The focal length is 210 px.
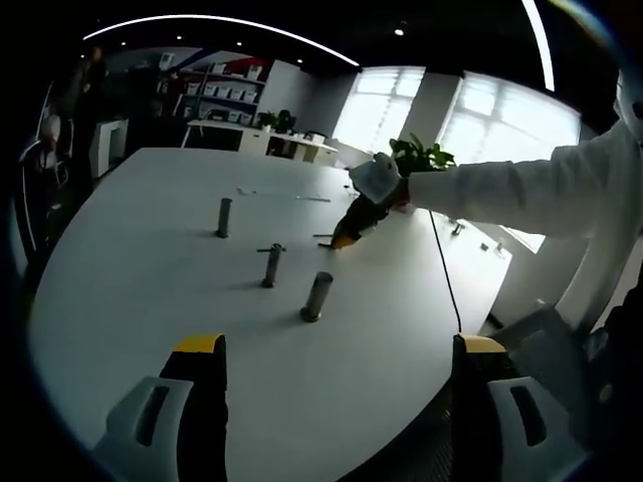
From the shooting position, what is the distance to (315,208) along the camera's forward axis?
0.590 metres

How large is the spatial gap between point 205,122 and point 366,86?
3.064 m

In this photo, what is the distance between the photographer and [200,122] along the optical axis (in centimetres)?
231.7

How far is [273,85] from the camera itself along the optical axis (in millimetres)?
4061

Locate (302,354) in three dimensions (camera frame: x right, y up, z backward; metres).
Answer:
(-0.034, -0.120, -0.208)

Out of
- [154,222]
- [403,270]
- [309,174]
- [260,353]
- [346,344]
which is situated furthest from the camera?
[309,174]

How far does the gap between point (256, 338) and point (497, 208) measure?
0.358m

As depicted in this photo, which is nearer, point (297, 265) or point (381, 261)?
point (297, 265)

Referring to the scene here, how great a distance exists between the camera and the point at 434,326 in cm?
31.8

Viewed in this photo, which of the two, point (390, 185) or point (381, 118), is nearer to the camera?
point (390, 185)

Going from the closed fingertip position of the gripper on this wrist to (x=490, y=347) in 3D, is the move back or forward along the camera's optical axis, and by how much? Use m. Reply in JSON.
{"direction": "back", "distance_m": 0.037}

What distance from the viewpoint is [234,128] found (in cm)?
248.3

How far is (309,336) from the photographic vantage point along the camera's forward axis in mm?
233

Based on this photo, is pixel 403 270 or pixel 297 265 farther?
pixel 403 270

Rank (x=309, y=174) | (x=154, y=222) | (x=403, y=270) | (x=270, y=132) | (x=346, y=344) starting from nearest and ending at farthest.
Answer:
(x=346, y=344), (x=154, y=222), (x=403, y=270), (x=309, y=174), (x=270, y=132)

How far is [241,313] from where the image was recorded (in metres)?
0.224

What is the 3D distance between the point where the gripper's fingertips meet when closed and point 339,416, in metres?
0.113

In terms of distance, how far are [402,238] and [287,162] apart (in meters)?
0.754

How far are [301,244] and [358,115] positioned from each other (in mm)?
4090

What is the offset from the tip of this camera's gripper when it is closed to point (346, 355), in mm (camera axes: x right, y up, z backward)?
(10, -71, -109)

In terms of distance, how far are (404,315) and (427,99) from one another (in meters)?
3.209

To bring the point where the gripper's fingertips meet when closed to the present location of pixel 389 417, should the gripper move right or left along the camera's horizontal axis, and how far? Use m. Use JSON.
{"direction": "right", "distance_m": 0.054}

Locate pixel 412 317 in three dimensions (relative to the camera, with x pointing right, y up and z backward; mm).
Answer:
(130, -121, -324)

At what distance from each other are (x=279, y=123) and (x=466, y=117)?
297.2cm

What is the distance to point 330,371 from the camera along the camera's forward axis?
201 mm

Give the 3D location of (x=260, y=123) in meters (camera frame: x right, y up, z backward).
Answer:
(-1.200, 1.984, -2.901)

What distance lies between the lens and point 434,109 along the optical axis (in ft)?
7.448
